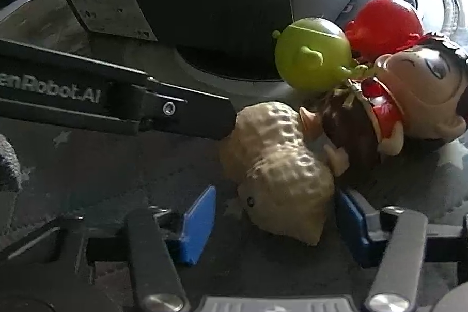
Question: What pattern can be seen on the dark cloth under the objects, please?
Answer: Pale stars

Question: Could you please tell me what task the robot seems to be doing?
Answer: Picking up a toy

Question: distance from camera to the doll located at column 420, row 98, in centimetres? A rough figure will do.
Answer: 17 centimeters

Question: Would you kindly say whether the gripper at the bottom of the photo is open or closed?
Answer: The gripper is open.

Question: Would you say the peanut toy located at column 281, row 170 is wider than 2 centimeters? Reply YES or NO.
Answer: YES

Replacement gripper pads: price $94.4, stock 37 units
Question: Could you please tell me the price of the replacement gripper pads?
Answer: $94.4

